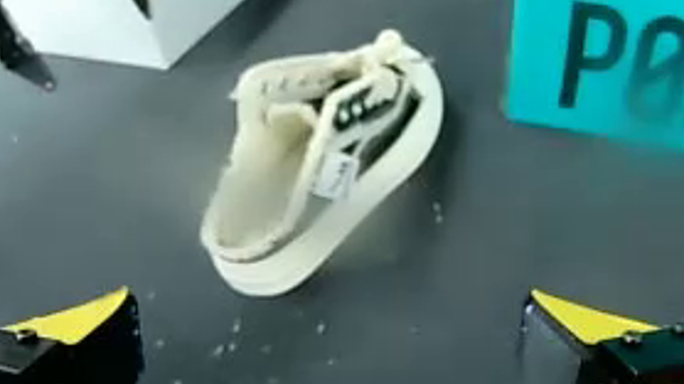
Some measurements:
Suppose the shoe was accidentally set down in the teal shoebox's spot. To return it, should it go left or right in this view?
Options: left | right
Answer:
left
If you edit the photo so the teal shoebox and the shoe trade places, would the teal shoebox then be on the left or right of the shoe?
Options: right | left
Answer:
left
